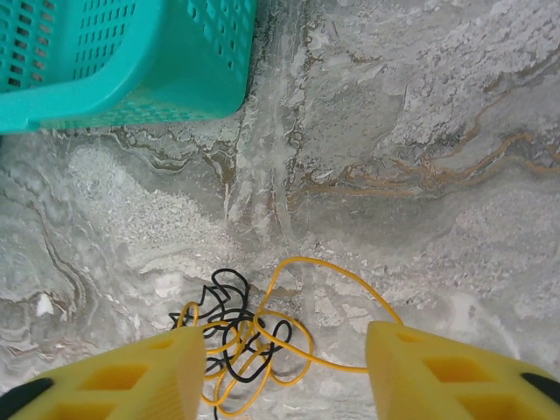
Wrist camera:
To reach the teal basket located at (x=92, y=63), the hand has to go left.
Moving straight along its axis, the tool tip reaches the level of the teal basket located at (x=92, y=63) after 235 millimetres.
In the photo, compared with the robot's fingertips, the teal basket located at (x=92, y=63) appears higher.
